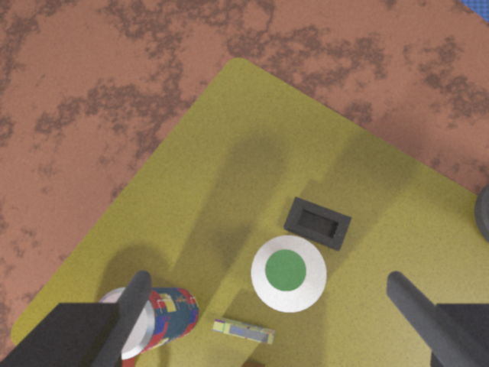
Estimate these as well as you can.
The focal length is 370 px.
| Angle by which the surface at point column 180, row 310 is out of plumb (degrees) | 0 |
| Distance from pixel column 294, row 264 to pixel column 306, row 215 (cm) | 15.0 |
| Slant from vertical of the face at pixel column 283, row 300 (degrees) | 32 |
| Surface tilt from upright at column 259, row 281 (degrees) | 32 |
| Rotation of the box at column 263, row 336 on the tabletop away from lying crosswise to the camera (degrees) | 12 |
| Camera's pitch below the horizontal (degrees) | 72 |
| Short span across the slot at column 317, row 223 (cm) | 1.8 |
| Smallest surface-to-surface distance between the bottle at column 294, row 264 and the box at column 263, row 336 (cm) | 2.8 |
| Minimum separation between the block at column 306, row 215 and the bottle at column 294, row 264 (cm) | 1.3 |
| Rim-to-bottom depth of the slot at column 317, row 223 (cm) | 1.2 |
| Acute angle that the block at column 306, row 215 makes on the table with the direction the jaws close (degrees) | 23 |
